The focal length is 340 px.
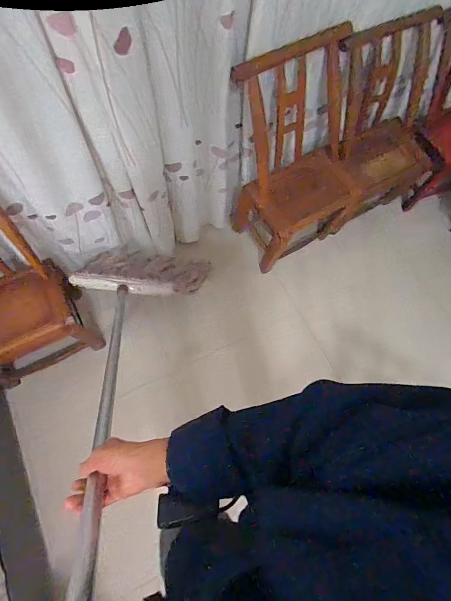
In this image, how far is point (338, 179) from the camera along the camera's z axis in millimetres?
1515

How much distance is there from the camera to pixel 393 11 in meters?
1.135

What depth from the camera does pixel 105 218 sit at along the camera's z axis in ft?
4.126

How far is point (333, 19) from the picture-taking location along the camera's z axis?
105.8 centimetres

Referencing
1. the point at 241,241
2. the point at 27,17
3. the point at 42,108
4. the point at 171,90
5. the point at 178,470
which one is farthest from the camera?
the point at 241,241

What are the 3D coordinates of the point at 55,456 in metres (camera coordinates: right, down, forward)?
(-0.714, 0.656, 1.417)

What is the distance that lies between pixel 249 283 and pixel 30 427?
3.799ft

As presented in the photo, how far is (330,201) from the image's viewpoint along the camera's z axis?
5.200 ft

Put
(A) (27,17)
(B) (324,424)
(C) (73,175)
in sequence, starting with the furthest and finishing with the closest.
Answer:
1. (C) (73,175)
2. (A) (27,17)
3. (B) (324,424)

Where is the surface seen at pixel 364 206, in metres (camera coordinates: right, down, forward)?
(0.670, -0.454, 1.633)

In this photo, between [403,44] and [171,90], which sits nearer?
[171,90]

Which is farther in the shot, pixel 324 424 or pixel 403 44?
pixel 403 44

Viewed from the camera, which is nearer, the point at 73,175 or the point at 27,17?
the point at 27,17

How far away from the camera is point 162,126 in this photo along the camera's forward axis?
1007 mm

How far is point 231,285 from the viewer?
5.542 feet

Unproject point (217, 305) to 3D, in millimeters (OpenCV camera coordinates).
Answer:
(-41, 24, 1657)

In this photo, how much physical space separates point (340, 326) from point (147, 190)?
110.2cm

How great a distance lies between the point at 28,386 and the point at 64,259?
588 millimetres

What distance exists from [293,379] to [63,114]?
133.8 centimetres

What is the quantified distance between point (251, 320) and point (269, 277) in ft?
0.774

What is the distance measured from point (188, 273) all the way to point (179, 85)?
746 millimetres

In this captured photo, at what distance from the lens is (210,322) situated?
5.421 feet

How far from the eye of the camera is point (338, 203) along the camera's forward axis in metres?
1.591
